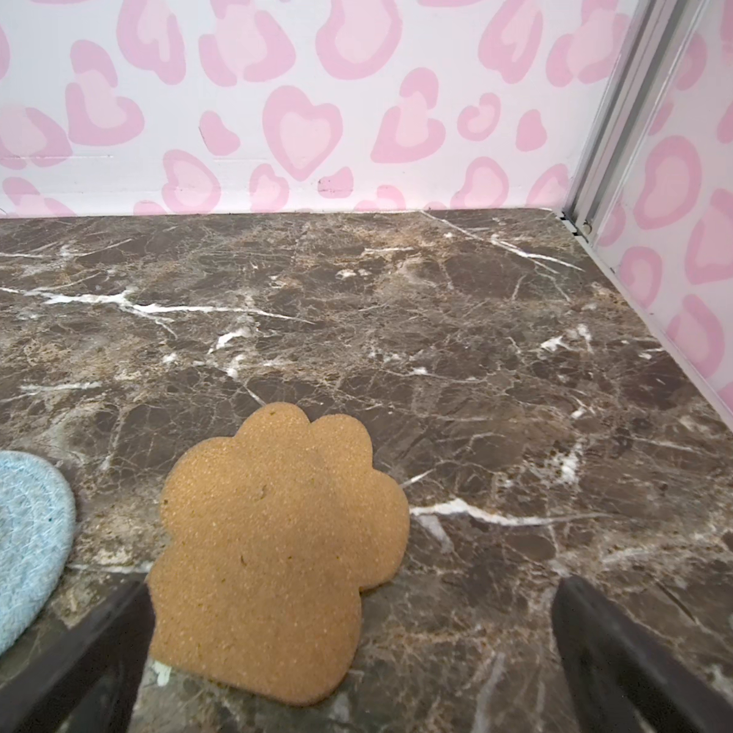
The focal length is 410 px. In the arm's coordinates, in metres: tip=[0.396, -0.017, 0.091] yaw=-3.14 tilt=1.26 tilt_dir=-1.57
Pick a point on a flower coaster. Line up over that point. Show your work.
Flower coaster: at (277, 552)
Going straight down, the gripper lands at: (347, 679)
Error right in the image ≈ -0.030 m
Error up in the image ≈ 0.042 m
Image right, in the arm's axes = (cos(yaw), sin(yaw)) = (cos(-3.14), sin(-3.14)) = (-1.000, -0.002)
Image up, in the arm's axes = (-sin(yaw), cos(yaw)) = (0.002, -1.000)
Move = error right · image right + error up · image up = -0.030 · (-1.000, -0.002) + 0.042 · (0.002, -1.000) = (0.030, -0.042) m
Target = tip + move = (0.396, -0.017) + (0.030, -0.042) = (0.426, -0.059) m
Length of the move = √(0.030² + (-0.042)²) = 0.052 m
Already lined up (within 0.02 m)? 0.052 ≥ 0.02, so no
